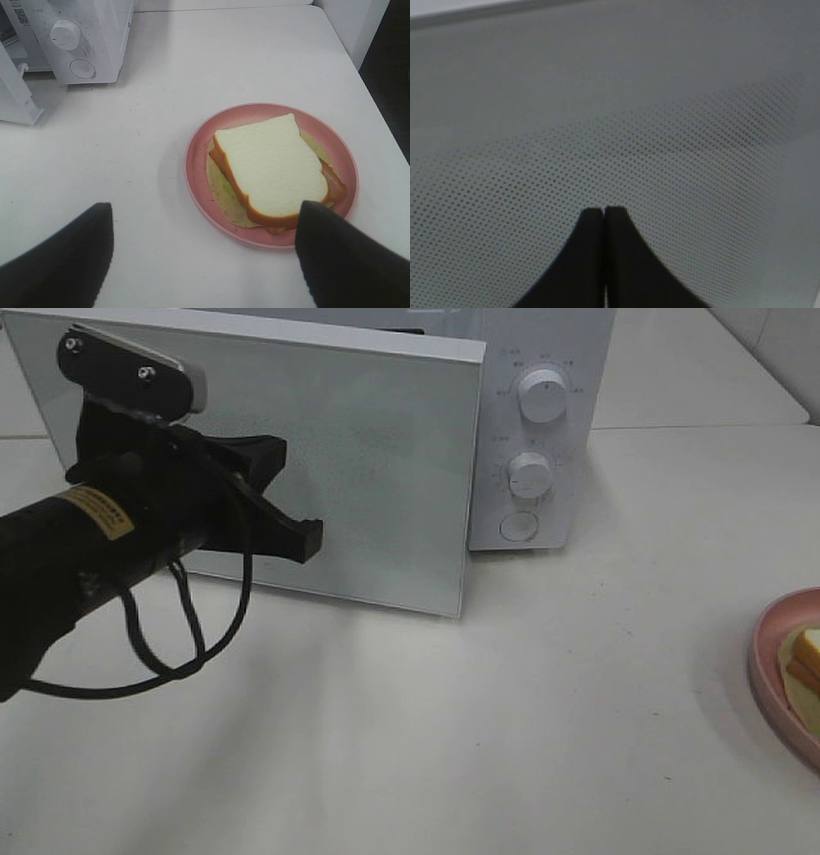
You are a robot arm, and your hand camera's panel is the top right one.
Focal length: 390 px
Tell me how far into the scene the point at 413,71 sits, measured from the camera.
Answer: 13.9 centimetres
what is distance between the point at 641,303 and the point at 493,241
Answer: 12.8 centimetres
From the camera's point of view, is the point at 641,303 or the point at 617,224 farther away?
Answer: The point at 617,224
